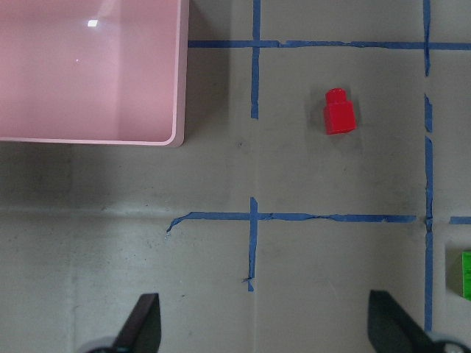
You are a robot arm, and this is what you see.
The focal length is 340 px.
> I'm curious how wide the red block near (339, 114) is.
3.5 cm or so.
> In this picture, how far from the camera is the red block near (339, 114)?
43.8 cm.
